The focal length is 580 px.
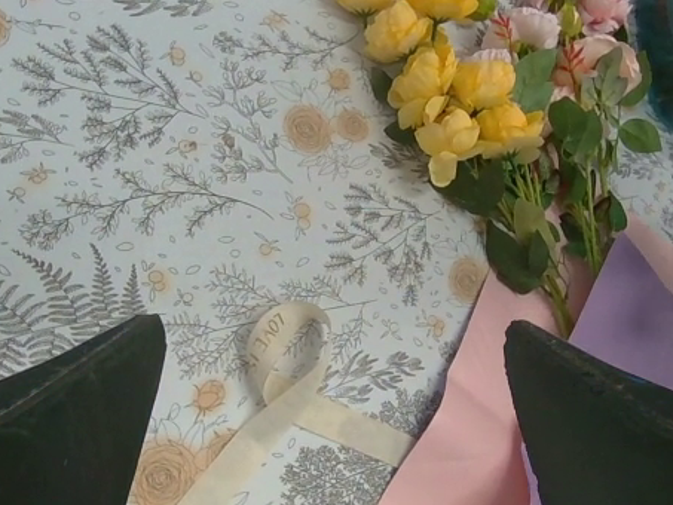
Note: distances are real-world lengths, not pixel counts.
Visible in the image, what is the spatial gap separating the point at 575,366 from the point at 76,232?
1.074ft

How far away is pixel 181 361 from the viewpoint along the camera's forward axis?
371 millimetres

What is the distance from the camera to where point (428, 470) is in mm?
432

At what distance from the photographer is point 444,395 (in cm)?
45.3

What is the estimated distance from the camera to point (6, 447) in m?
0.080

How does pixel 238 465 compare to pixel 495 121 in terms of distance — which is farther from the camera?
pixel 495 121

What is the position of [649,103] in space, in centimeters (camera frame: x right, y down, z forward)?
(35.6, -16.9, 65.8)

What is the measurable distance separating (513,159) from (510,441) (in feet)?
0.754

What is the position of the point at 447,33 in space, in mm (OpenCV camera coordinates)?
(103, -203, 541)

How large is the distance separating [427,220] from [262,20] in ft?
0.673

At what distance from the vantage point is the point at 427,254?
0.475 m

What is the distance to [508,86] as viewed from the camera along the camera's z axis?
445 mm

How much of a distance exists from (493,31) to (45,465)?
1.690 feet

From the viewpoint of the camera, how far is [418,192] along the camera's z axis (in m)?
0.484

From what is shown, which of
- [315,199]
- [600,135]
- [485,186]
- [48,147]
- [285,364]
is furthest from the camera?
[600,135]

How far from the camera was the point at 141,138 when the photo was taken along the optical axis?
15.37 inches

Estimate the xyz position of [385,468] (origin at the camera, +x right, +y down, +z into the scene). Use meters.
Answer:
(0.035, 0.156, 0.419)

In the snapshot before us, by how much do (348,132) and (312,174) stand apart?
0.051 m

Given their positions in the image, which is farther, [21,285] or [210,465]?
[210,465]

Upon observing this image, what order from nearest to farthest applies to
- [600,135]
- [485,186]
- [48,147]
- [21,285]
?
[21,285] → [48,147] → [485,186] → [600,135]

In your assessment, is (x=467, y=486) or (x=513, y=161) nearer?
(x=467, y=486)

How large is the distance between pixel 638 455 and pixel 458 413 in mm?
387

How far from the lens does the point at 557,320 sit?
0.518m
